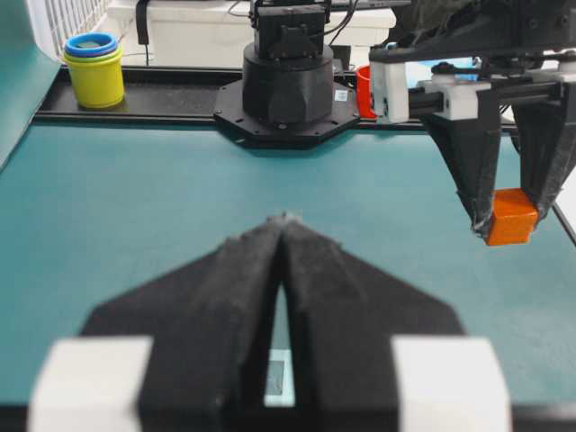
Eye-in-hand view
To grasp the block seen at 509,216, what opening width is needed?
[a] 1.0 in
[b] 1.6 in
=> [a] 1.0 in
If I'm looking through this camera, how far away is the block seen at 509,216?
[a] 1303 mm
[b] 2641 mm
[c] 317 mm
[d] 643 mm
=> [c] 317 mm
